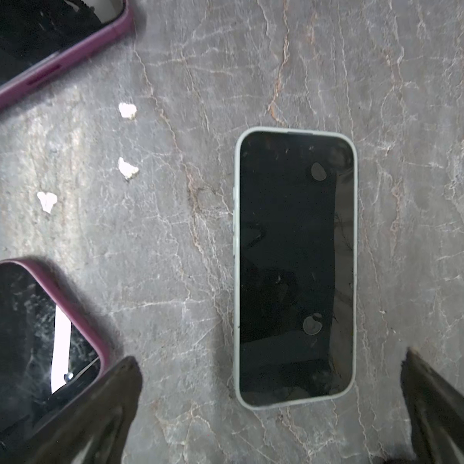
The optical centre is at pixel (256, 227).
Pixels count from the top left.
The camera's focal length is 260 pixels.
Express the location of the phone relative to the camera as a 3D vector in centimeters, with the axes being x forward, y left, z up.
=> (15.7, -1.7, -2.4)
